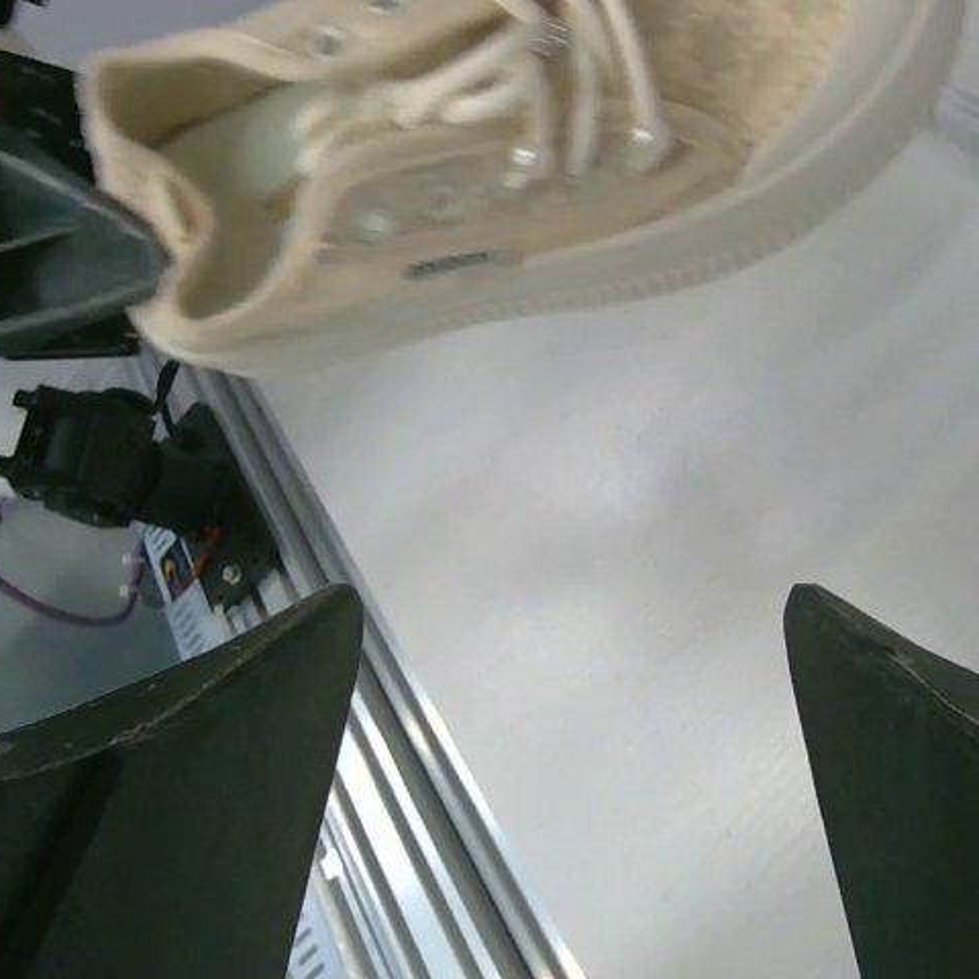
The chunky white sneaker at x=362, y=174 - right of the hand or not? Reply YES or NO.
NO.
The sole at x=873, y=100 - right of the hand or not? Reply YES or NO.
YES.
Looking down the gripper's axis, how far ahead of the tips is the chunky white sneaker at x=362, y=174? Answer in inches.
3.6 in.
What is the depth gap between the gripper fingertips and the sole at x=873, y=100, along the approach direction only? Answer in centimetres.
11.1 cm.
